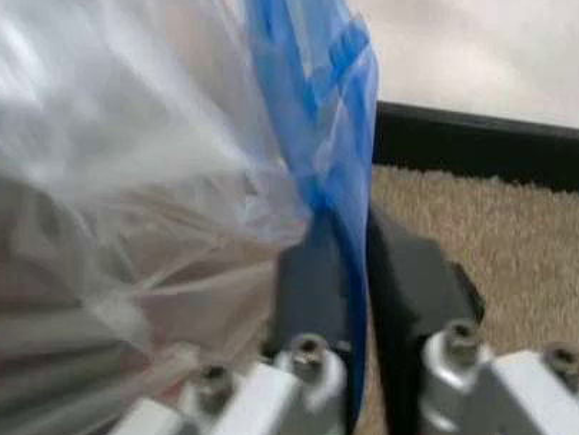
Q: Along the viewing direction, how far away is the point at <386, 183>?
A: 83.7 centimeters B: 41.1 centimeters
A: B: 41.1 centimeters
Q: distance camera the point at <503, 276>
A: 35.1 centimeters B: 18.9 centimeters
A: A: 35.1 centimeters
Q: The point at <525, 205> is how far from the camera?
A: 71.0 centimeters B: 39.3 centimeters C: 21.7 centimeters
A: B: 39.3 centimeters
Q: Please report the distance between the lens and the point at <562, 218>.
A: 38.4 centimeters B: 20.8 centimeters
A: A: 38.4 centimeters
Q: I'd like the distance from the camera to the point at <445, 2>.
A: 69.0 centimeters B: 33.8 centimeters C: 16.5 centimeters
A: B: 33.8 centimeters
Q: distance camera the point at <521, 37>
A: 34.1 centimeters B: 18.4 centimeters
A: A: 34.1 centimeters
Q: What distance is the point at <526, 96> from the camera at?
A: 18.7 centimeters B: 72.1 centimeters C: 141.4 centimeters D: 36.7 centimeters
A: D: 36.7 centimeters
